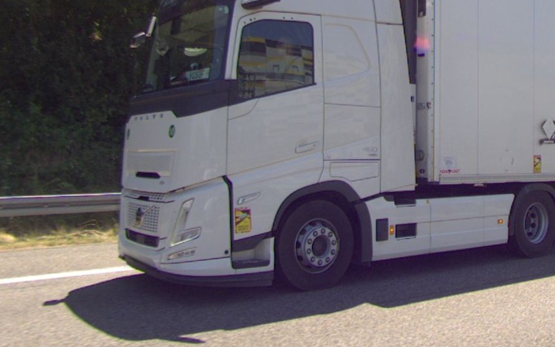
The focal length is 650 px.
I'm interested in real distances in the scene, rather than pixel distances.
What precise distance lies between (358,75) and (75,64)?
1132 centimetres

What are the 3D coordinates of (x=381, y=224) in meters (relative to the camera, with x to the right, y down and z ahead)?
(1.28, 0.60, 7.91)

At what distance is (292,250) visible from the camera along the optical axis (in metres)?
7.15

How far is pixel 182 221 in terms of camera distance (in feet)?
25.7

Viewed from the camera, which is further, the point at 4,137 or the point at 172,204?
the point at 4,137

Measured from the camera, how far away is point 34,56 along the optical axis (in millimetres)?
16859

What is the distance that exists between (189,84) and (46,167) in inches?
311

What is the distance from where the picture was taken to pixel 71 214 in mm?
13951

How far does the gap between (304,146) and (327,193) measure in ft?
1.84

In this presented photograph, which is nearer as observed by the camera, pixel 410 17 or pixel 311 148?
pixel 311 148

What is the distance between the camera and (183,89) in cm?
851

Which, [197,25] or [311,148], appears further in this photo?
[197,25]

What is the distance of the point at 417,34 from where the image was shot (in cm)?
783

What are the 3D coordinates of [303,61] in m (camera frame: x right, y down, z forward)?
(0.32, -1.29, 7.82)

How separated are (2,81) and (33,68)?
1.52 m

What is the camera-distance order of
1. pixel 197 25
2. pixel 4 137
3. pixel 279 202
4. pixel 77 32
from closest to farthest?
pixel 279 202
pixel 197 25
pixel 4 137
pixel 77 32

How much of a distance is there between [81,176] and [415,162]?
31.9 feet

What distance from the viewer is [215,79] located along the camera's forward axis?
24.4ft

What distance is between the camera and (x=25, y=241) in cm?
1148

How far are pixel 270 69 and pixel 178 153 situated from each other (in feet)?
4.80

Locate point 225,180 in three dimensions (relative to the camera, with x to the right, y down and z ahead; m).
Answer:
(-0.50, 0.06, 6.97)

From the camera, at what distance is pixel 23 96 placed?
18.3 meters

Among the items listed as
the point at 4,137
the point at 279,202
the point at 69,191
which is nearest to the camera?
the point at 279,202
